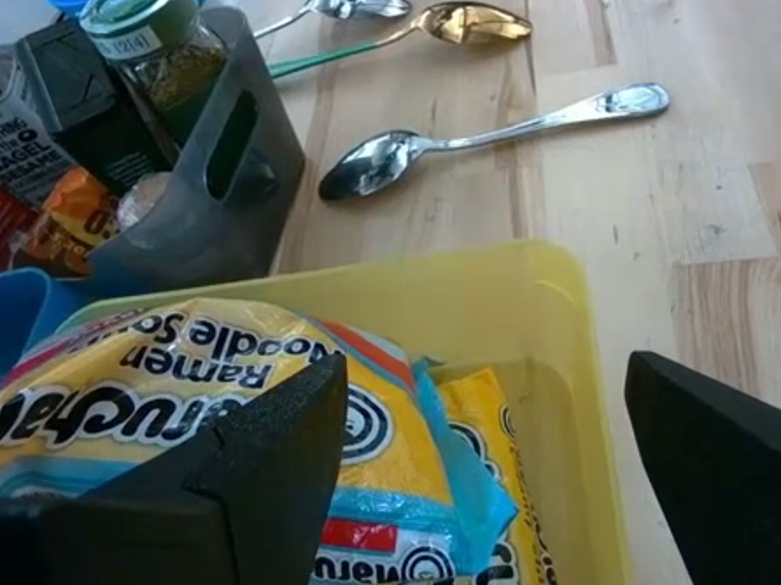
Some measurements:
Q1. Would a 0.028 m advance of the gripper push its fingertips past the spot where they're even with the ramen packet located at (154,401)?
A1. yes

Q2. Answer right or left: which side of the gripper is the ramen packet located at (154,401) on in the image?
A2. left

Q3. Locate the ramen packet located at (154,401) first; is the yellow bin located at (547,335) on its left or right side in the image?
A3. right

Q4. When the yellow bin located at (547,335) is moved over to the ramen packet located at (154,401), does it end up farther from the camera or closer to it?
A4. closer

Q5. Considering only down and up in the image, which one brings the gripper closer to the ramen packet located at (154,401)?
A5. down

